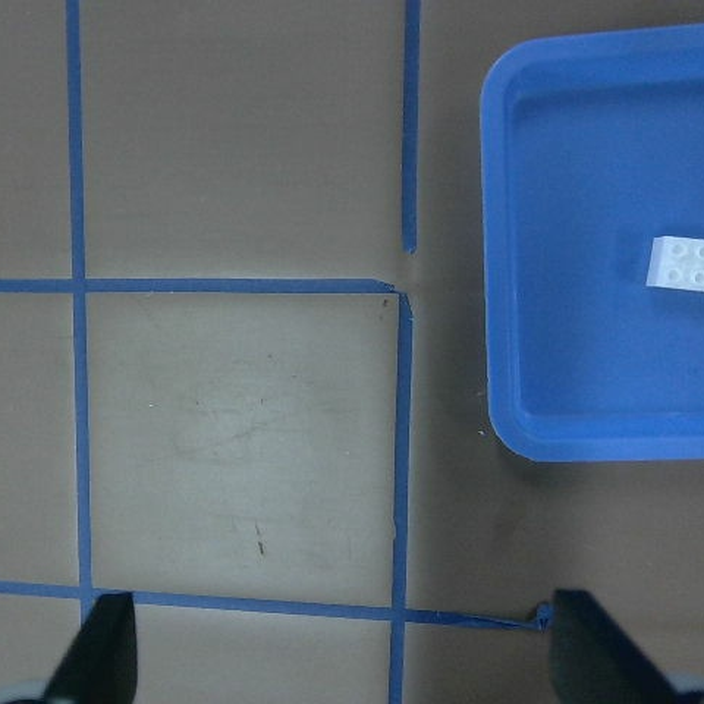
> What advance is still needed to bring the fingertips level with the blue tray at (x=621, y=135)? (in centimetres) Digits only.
30.7
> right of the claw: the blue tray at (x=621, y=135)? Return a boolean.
true
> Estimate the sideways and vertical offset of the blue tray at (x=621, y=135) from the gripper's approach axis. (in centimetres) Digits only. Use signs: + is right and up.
19.9, 16.8
